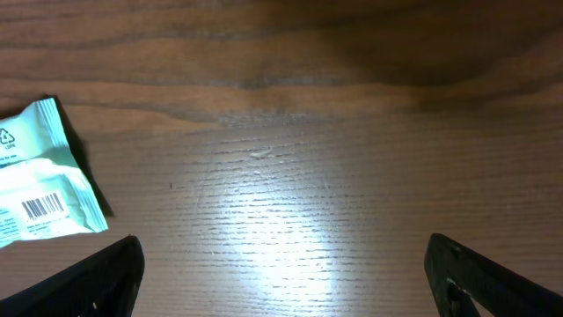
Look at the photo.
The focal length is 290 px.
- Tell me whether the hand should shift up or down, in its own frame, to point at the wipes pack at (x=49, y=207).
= down
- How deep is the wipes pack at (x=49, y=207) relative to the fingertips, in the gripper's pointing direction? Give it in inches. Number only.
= 2.9
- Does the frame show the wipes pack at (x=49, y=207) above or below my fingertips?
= above
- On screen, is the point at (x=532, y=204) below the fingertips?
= no
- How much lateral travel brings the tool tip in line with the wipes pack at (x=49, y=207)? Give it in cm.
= left 14.1
